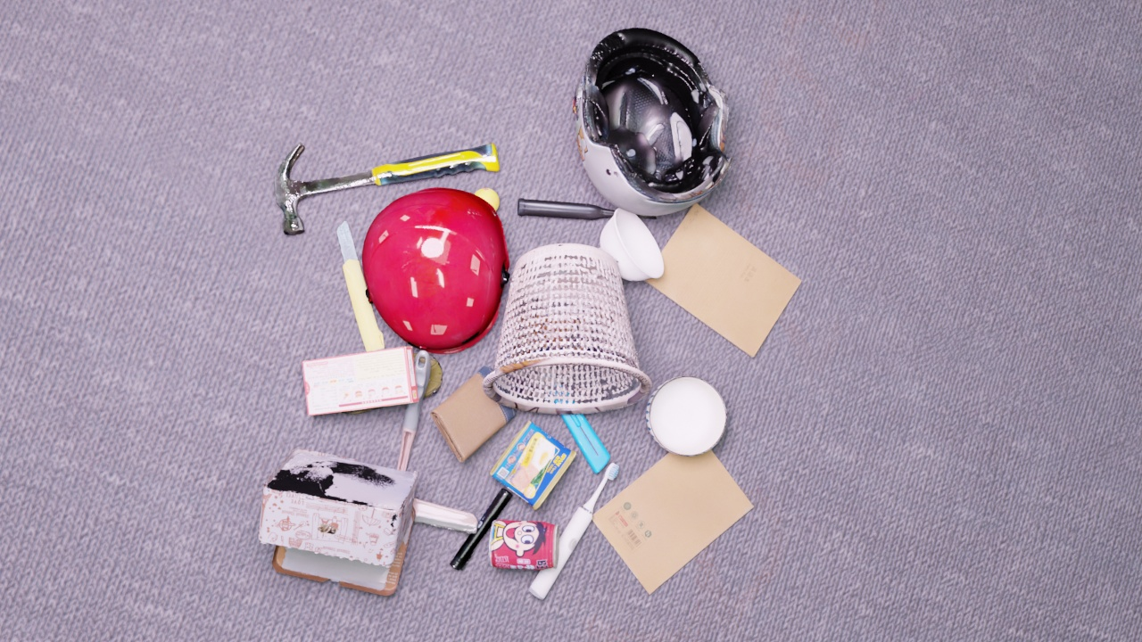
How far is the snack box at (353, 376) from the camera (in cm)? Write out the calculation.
Endpoints: (303, 389), (415, 374)
Physical size ~ 15.4 cm
Size in the image = sqrt((415 - 303)**2 + (389 - 374)**2) = 113 px
Focal length ~ 820 px
Depth = focal length * physical size / size in the image = 820 * 15.4 / 113 = 111.8 cm
